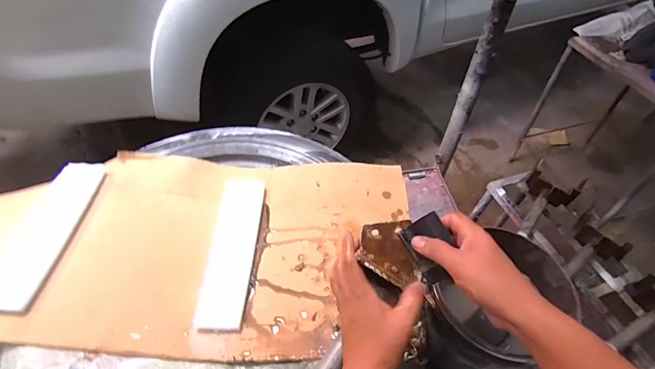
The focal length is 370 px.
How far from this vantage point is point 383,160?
2030 millimetres

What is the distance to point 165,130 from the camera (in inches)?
89.42

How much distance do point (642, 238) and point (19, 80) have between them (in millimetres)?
2571

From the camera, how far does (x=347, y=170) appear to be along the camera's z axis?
2.503 feet

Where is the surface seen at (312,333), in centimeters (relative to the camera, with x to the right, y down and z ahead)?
(-2.2, 22.4, 55.0)

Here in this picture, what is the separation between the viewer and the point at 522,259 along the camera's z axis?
2.184 feet

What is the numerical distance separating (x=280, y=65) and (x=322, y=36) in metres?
0.199

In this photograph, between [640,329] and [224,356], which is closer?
[224,356]

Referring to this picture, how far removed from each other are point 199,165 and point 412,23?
1180 millimetres

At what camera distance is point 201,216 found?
2.374ft

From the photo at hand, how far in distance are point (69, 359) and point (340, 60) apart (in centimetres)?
135.7

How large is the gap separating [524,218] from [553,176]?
3.641 feet

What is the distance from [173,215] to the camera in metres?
0.699

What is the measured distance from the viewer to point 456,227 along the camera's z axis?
16.76 inches

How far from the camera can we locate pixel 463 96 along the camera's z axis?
1.271 meters

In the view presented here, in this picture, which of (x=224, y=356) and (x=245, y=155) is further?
(x=245, y=155)

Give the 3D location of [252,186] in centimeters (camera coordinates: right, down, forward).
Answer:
(-14.5, 0.4, 71.1)

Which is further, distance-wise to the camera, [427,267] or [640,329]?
[640,329]

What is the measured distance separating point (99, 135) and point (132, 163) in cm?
172.3

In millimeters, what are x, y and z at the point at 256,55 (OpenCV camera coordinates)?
(-267, -481, 1366)

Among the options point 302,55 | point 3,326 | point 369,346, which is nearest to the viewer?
point 369,346

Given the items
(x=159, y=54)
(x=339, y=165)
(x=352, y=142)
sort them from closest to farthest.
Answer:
(x=339, y=165)
(x=159, y=54)
(x=352, y=142)

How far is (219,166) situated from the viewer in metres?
0.781
